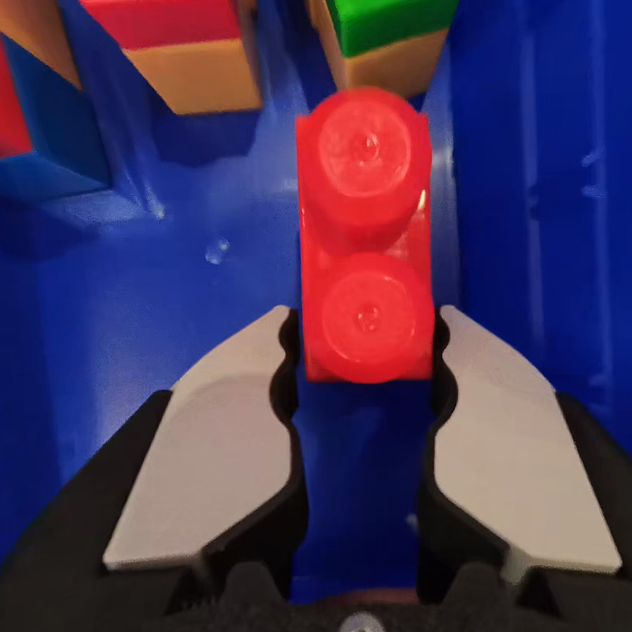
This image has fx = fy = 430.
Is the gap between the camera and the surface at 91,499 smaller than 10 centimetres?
yes
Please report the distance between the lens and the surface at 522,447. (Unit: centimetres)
Depth: 7.4 centimetres.
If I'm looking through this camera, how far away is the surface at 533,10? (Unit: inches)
Maybe 4.2 inches.
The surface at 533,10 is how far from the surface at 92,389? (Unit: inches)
They're about 7.2 inches apart.
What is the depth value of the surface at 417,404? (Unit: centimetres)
Around 16.4 centimetres.
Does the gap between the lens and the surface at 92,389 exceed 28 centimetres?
no
